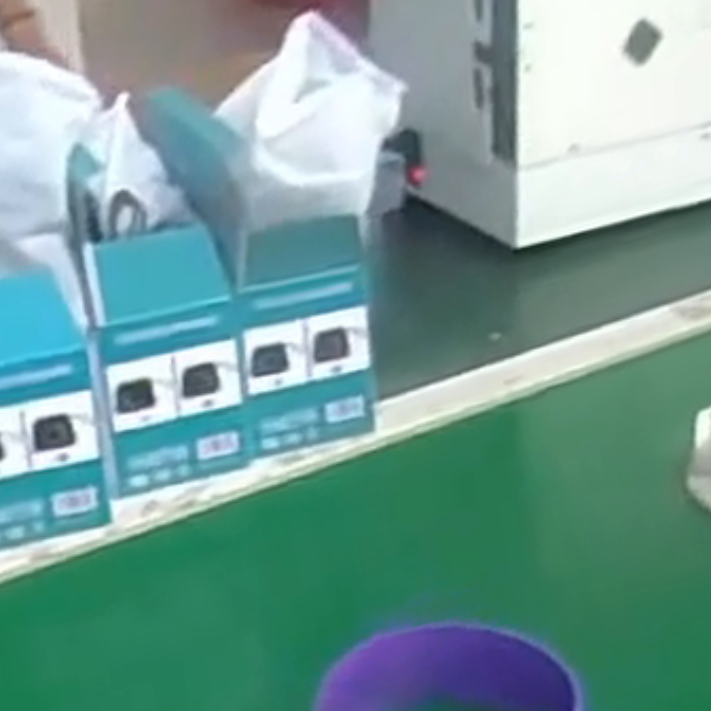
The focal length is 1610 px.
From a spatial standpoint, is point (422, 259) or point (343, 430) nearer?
point (343, 430)

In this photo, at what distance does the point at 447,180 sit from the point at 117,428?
0.465 metres

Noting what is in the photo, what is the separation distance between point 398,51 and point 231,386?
0.448 m

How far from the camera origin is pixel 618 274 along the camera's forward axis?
1.323 metres

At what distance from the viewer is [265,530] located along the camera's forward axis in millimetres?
971

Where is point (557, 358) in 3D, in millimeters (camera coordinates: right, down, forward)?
(137, 2, 1092)

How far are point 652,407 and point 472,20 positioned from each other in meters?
0.338

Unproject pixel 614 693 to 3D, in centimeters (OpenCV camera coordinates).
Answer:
(21.2, 27.5, 129.3)

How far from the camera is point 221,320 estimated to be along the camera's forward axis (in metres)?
0.938

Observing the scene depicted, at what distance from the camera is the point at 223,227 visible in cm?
93.5

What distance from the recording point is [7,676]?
95.6 cm

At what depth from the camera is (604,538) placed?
129.4 cm

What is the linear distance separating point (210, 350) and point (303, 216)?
0.094 metres

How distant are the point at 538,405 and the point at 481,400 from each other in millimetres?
236

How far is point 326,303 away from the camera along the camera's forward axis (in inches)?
38.23

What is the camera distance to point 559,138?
1.259 m

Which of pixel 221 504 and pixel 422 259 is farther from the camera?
pixel 422 259

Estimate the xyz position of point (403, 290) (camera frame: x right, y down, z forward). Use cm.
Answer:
(3.8, -5.0, 127.6)

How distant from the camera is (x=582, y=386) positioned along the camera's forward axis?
4.213ft

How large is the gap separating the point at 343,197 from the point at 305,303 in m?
0.070
